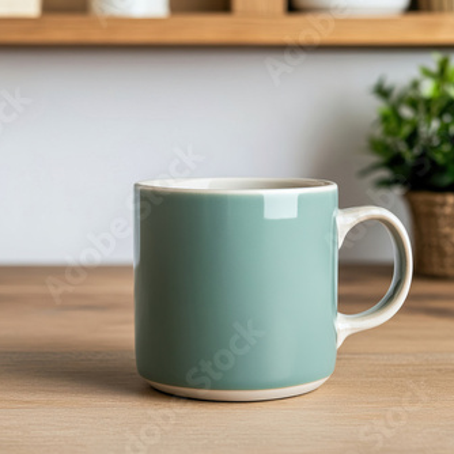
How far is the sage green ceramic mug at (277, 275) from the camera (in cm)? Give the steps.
Opposite edges: (134, 284), (411, 284)
Actual size ≈ 11.1 cm
Size in the image = 411 − 134 = 277 px
Focal length ≈ 1620 px
Depth = focal length × actual size ÷ size in the image = 1620 × 11.1 ÷ 277 = 64.9 cm
